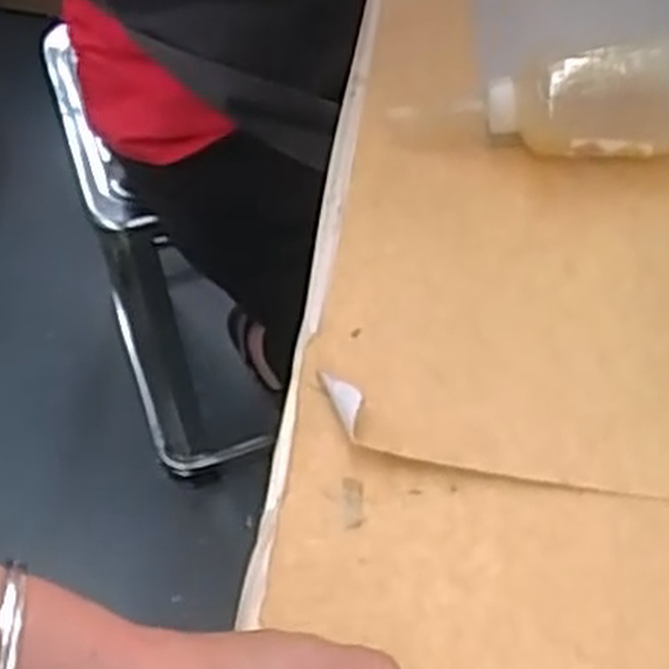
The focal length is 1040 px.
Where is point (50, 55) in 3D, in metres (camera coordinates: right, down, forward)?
(-0.299, -0.294, 1.136)

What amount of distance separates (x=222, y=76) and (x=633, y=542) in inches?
19.60

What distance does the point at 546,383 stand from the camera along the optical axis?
516mm

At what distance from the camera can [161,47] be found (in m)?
0.806

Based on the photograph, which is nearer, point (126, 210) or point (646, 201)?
point (646, 201)

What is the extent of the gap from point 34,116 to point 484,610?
1359mm

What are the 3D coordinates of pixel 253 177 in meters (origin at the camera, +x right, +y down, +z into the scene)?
(-0.064, -0.125, 0.843)

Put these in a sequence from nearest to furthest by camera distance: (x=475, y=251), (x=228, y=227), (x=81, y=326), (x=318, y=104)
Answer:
(x=475, y=251)
(x=318, y=104)
(x=228, y=227)
(x=81, y=326)

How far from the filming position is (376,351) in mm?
532

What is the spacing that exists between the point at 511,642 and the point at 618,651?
47mm

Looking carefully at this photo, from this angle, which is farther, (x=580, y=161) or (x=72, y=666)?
(x=580, y=161)

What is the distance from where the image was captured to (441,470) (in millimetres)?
489

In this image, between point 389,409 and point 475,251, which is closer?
point 389,409

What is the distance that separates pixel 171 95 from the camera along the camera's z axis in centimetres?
81.9

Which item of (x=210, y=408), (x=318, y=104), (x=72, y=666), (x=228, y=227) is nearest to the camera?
(x=72, y=666)

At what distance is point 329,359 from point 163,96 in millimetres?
377

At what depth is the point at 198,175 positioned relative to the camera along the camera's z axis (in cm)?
87.3

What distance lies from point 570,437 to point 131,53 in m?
0.497

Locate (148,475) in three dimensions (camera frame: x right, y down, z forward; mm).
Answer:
(-241, 183, 1362)

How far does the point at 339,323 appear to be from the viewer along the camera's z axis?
0.537 m

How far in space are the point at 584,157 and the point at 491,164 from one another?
52 mm

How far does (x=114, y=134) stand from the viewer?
86.3 cm

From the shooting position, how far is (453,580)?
46.7 centimetres
